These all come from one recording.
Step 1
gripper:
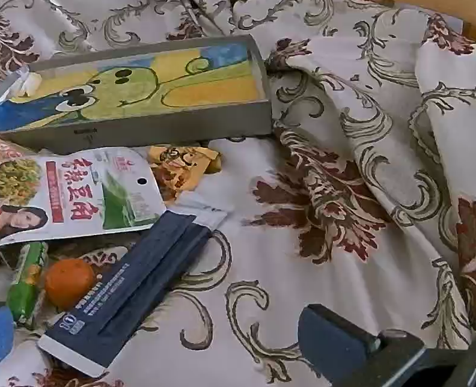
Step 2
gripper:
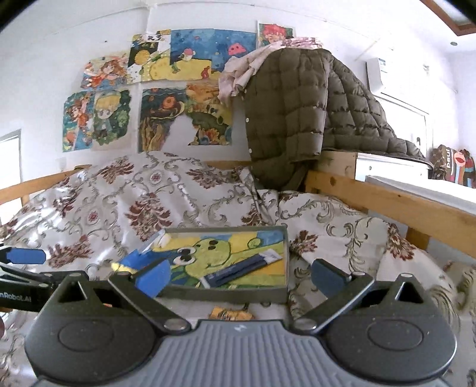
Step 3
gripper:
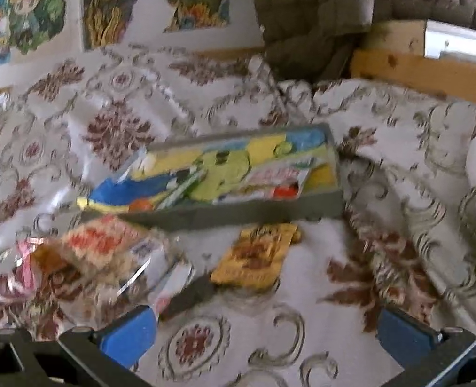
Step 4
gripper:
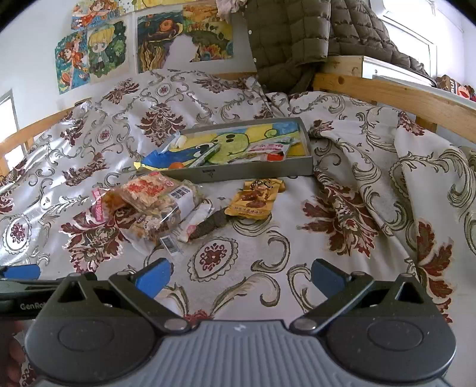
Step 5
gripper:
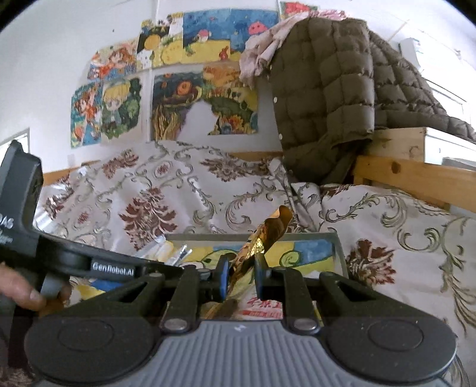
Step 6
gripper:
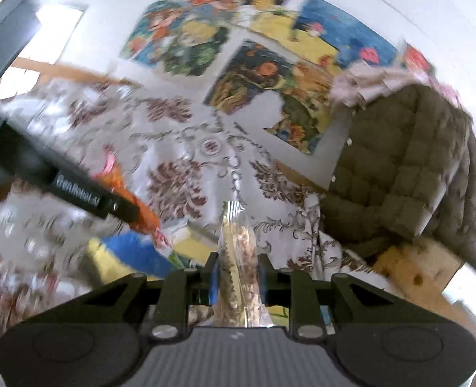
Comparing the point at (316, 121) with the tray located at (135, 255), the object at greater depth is the point at (316, 121).
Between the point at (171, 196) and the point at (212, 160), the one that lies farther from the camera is the point at (212, 160).
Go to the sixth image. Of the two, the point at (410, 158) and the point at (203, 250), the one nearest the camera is the point at (203, 250).
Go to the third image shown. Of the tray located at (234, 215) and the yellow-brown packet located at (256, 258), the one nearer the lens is the yellow-brown packet.
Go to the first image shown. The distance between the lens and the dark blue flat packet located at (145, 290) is 26 cm.
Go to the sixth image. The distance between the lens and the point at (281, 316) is 36 cm.
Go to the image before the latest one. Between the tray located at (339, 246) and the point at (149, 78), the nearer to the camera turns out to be the tray located at (339, 246).
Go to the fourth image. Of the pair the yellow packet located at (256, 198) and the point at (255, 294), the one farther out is the yellow packet located at (256, 198).
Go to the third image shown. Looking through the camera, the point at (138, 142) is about 69 cm away.
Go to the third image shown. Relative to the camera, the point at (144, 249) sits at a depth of 35 cm.
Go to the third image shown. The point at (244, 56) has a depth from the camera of 107 cm.
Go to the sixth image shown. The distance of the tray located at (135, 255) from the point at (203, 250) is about 14 cm.
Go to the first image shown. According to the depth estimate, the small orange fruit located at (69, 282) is 27 cm from the camera.
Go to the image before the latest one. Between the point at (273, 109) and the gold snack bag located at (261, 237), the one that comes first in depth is the gold snack bag located at (261, 237).
